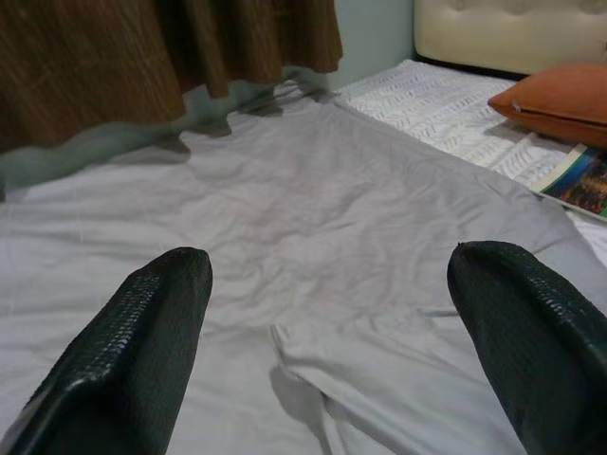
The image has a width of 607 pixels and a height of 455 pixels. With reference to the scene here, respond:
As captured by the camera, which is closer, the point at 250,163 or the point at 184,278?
the point at 184,278

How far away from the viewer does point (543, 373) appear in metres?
0.066

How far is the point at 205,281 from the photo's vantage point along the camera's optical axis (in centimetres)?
10.4

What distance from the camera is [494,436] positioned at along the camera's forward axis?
0.932ft

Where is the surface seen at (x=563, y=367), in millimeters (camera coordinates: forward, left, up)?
(61, -41, -22)

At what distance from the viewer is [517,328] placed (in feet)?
0.238

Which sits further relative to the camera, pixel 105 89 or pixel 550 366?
pixel 105 89

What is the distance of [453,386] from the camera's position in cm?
31.8

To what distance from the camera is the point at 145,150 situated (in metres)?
0.856

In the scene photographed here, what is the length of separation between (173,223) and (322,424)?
1.444ft

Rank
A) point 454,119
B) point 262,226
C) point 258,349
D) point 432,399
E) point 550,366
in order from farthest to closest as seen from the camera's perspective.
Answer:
point 454,119, point 262,226, point 258,349, point 432,399, point 550,366

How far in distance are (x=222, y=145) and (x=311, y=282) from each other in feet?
1.518

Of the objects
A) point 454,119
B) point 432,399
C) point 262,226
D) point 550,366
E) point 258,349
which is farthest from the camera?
point 454,119

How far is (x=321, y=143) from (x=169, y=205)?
33.2 centimetres

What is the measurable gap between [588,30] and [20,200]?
3.933 feet

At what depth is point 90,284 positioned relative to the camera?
1.775ft

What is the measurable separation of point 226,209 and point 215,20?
39.9cm

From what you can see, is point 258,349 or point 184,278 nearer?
point 184,278

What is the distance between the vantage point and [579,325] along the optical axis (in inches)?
2.40

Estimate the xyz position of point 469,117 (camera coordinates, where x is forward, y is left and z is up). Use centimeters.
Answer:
(85.2, -36.3, 24.6)

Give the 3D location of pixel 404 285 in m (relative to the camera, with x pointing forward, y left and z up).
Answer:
(0.475, -0.121, -0.072)

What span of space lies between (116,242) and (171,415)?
60.5cm

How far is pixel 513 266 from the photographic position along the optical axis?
7.6cm
